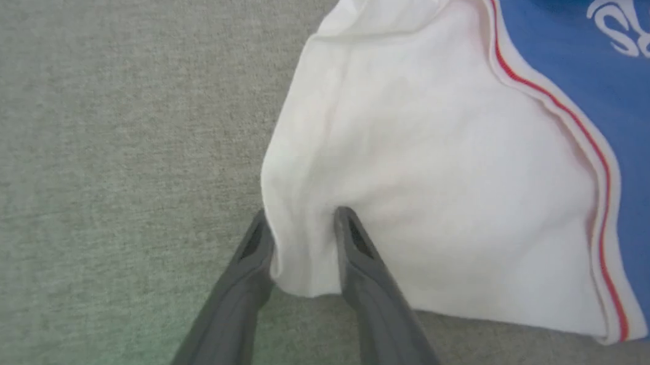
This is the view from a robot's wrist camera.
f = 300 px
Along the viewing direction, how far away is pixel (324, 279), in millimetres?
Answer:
Roughly 95 mm.
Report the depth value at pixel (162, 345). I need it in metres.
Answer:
I'd say 0.085 m.
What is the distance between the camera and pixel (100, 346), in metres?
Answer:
Maybe 0.082 m.
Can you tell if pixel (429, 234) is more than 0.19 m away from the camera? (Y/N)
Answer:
N
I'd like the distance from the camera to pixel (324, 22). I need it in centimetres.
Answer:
12.0 cm, roughly.
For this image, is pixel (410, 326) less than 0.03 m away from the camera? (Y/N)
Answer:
N
